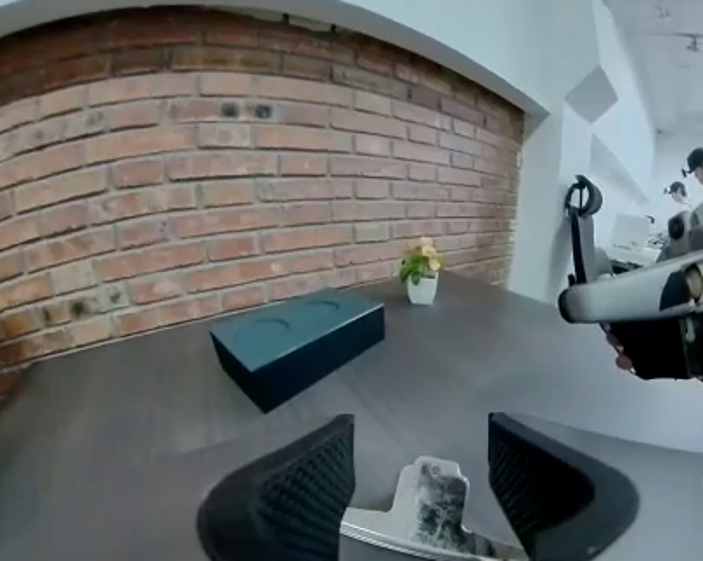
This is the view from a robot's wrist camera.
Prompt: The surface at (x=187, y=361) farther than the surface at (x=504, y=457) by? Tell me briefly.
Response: 0.356 meters behind.

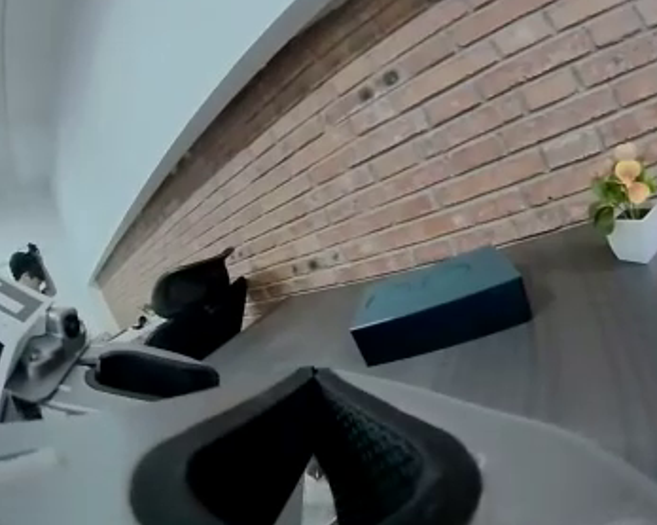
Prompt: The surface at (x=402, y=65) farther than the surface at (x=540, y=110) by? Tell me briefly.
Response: 0.096 meters behind.

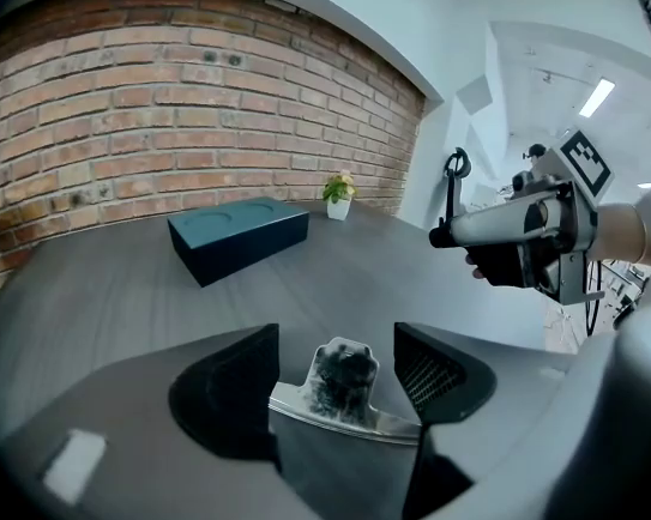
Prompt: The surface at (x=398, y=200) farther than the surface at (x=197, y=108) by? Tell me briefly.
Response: 0.771 meters behind.

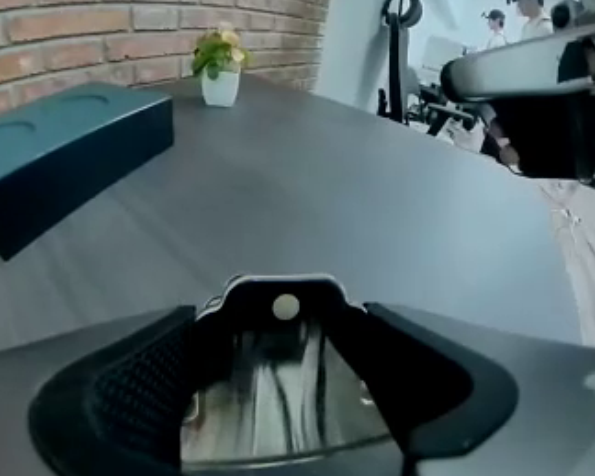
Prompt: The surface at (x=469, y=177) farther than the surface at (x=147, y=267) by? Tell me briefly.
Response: 0.214 meters behind.

